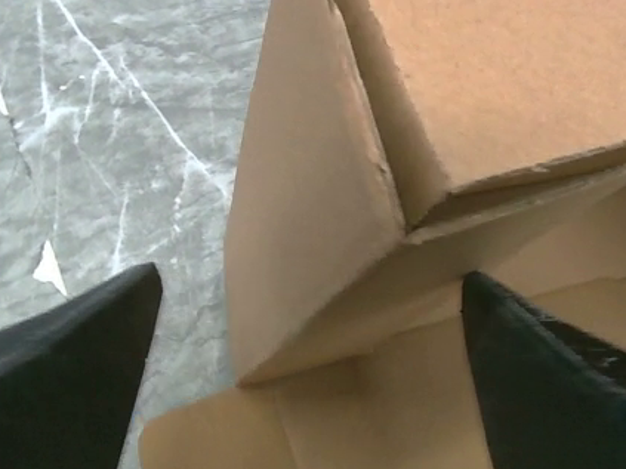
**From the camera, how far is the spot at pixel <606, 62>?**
It's 0.084 m away.

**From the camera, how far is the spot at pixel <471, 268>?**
It's 0.136 m away.

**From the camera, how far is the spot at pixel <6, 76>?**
It's 0.306 m away.

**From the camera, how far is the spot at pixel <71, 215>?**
It's 0.268 m away.

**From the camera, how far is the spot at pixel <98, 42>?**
It's 0.335 m away.

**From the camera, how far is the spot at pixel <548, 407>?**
It's 0.091 m away.

